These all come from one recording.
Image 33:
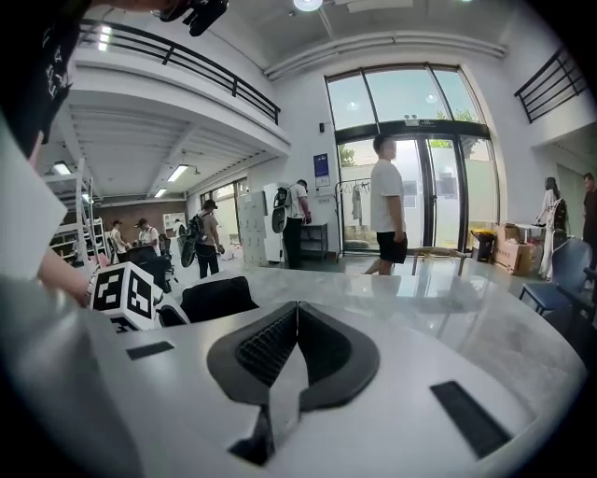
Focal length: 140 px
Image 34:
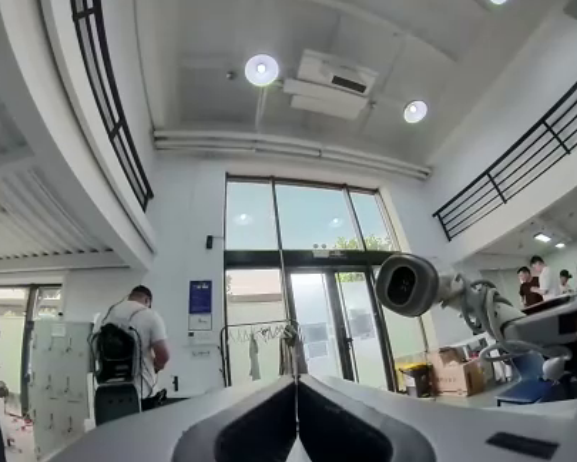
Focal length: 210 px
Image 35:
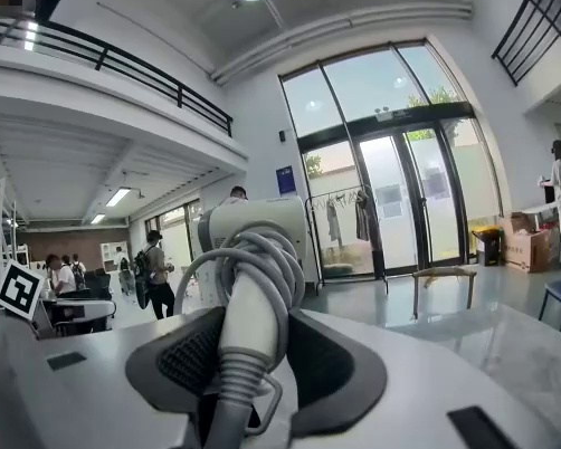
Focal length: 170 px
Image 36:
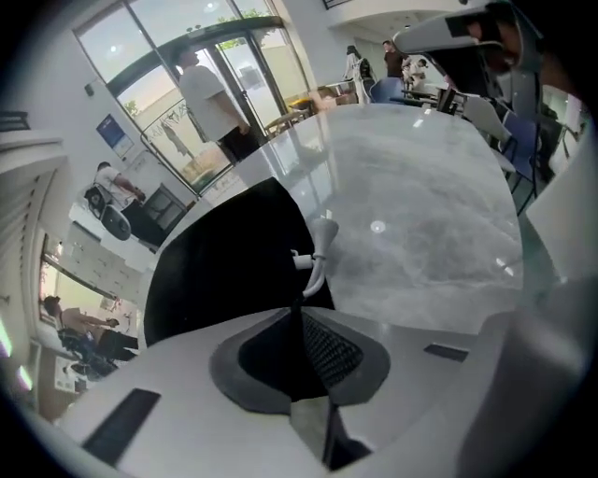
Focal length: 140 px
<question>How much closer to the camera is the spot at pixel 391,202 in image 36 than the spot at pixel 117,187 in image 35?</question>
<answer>2.36 meters</answer>
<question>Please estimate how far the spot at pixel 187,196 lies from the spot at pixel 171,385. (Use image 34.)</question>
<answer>about 2.72 meters</answer>
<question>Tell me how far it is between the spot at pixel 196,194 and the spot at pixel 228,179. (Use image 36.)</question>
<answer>about 2.38 meters</answer>
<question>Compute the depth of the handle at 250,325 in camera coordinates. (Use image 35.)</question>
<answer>about 0.08 meters</answer>
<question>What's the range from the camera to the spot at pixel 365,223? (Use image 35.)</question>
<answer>about 2.31 meters</answer>
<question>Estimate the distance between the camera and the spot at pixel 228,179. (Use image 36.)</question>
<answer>about 0.38 meters</answer>
